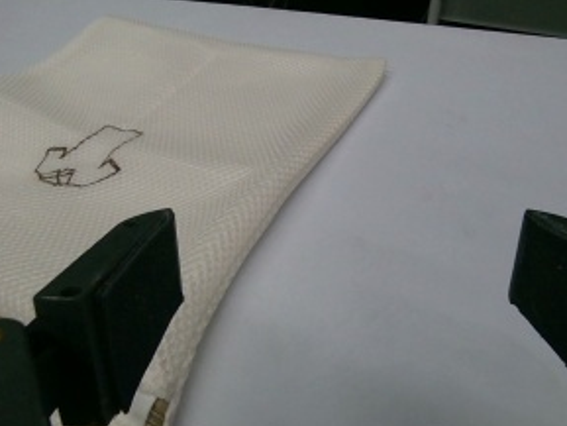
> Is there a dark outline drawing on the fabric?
Yes, there is.
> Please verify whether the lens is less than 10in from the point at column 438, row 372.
Yes
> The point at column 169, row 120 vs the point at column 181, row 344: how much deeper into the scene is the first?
The point at column 169, row 120 is 4.7in farther back.
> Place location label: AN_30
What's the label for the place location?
AN_30
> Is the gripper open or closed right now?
Open
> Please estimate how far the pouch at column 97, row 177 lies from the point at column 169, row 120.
Looks like 2.6in.
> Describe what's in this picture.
A cream textured fabric item with a dark line drawing on it lies on a white surface, with two dark gripper fingers in the foreground.
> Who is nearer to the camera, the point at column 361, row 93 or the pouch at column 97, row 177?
The nearer one is the pouch at column 97, row 177.
